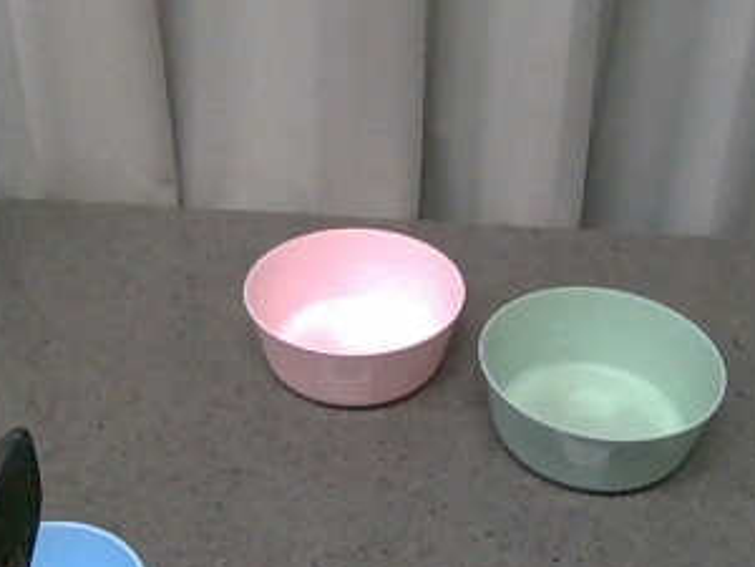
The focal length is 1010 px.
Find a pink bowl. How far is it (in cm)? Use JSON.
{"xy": [351, 306], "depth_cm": 59.7}
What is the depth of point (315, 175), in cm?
69.2
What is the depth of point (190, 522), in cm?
45.9
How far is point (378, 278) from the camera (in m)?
0.598
